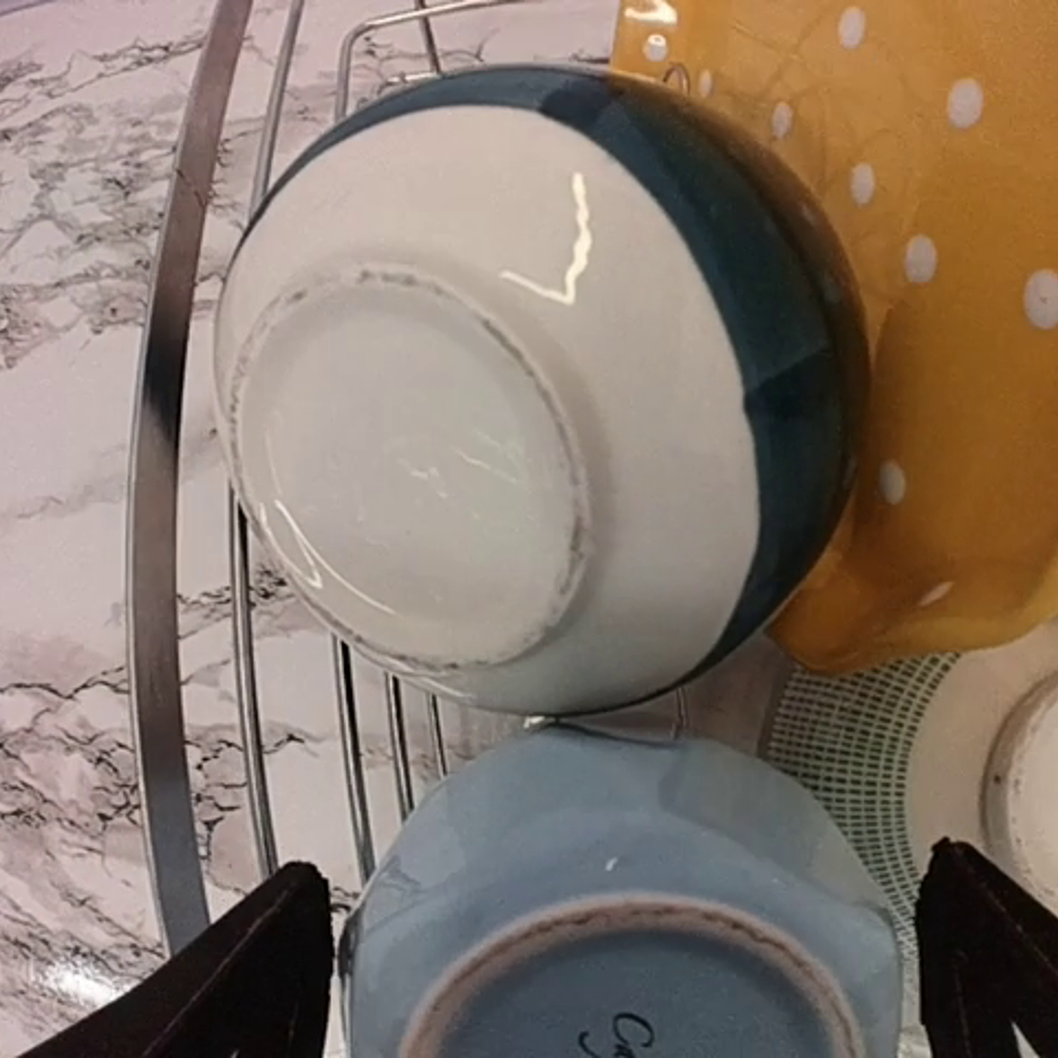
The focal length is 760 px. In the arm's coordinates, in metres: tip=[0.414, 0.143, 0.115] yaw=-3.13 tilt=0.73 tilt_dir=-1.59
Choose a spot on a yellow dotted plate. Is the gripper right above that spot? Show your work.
Yellow dotted plate: at (1050, 181)
Going straight down, the gripper lands at: (621, 909)
Error right in the picture ≈ 0.057 m
Error up in the picture ≈ 0.088 m
Picture right, in the arm's axes = (cos(yaw), sin(yaw)) = (cos(-3.13), sin(-3.13)) = (-1.000, -0.012)
Picture up, in the arm's axes = (-sin(yaw), cos(yaw)) = (0.012, -1.000)
Move = error right * picture right + error up * picture up = 0.057 * (-1.000, -0.012) + 0.088 * (0.012, -1.000) = (-0.056, -0.089) m
New position = tip + move = (0.414, 0.143) + (-0.056, -0.089) = (0.358, 0.054) m
Length of the move = sqrt((-0.056)^2 + (-0.089)^2) = 0.105 m
Lined up (within 0.02 m)? 0.105 >= 0.02, so no
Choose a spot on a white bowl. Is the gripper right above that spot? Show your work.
White bowl: at (538, 340)
Going straight down, the gripper lands at: (621, 909)
Error right in the picture ≈ -0.008 m
Error up in the picture ≈ 0.066 m
Picture right, in the arm's axes = (cos(yaw), sin(yaw)) = (cos(-3.13), sin(-3.13)) = (-1.000, -0.012)
Picture up, in the arm's axes = (-sin(yaw), cos(yaw)) = (0.012, -1.000)
Move = error right * picture right + error up * picture up = -0.008 * (-1.000, -0.012) + 0.066 * (0.012, -1.000) = (0.009, -0.066) m
New position = tip + move = (0.414, 0.143) + (0.009, -0.066) = (0.423, 0.077) m
Length of the move = sqrt(0.009^2 + (-0.066)^2) = 0.067 m
Lined up (within 0.02 m)? 0.067 >= 0.02, so no
